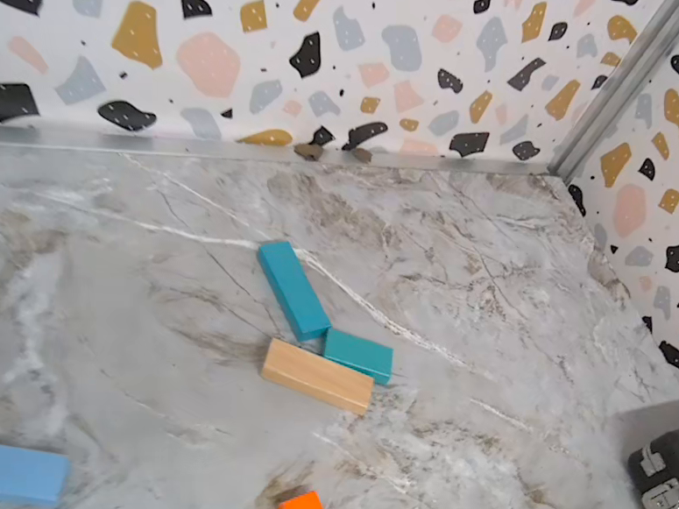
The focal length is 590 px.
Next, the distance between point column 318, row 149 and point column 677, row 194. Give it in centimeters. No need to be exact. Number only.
43
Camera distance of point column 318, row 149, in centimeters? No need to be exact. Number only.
67
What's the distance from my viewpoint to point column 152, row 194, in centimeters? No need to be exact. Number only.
55
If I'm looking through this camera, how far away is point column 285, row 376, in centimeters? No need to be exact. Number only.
46
